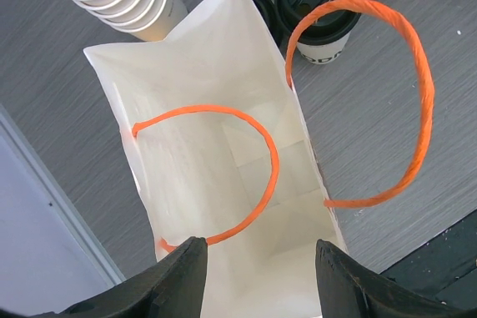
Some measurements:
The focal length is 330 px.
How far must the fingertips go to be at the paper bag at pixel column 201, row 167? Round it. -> about 19cm
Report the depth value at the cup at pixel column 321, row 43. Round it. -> about 33cm
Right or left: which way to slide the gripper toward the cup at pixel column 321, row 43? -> right
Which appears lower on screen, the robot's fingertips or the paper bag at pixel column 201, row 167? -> the robot's fingertips
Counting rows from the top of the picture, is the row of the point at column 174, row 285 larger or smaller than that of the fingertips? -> larger
